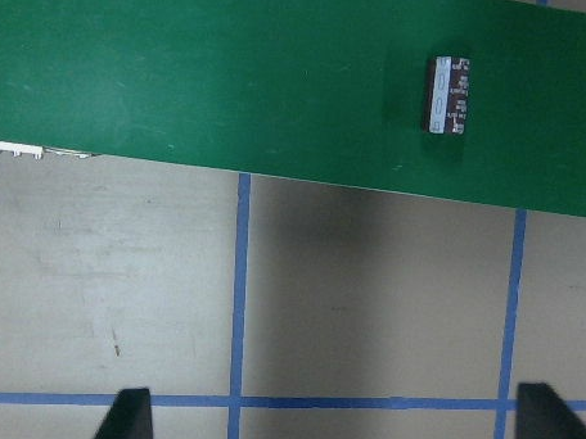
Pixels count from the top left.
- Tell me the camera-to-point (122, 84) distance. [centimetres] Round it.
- 41 centimetres
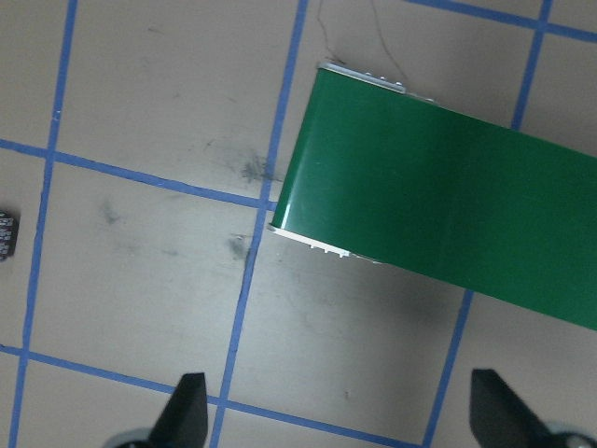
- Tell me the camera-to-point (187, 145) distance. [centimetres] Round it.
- 47 centimetres
